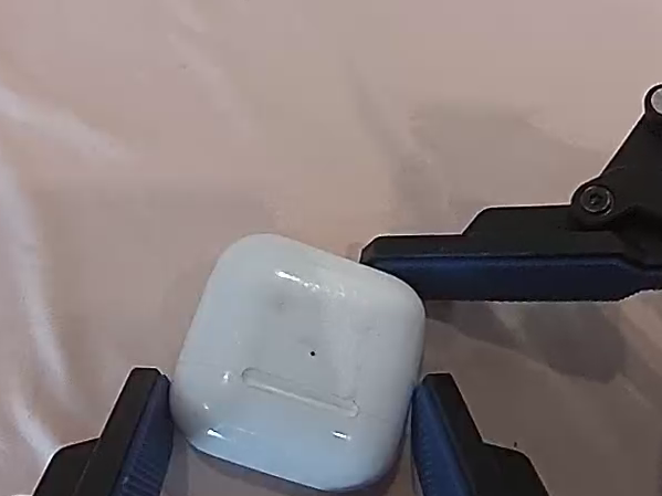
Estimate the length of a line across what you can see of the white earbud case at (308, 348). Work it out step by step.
Physical span ≈ 4.5 cm
Endpoints: (264, 475), (341, 256)
Apparent span = √((341 - 264)² + (475 - 256)²) = 232 px
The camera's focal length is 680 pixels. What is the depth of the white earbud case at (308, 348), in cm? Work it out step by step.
Depth = focal length × physical span / apparent span = 680 × 4.5 / 232 = 13.2 cm
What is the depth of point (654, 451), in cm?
14.4
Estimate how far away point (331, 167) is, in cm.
16.2
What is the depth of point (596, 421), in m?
0.145
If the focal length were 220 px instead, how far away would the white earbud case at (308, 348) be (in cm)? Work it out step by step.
Depth = focal length × physical span / apparent span = 220 × 4.5 / 232 = 4.3 cm
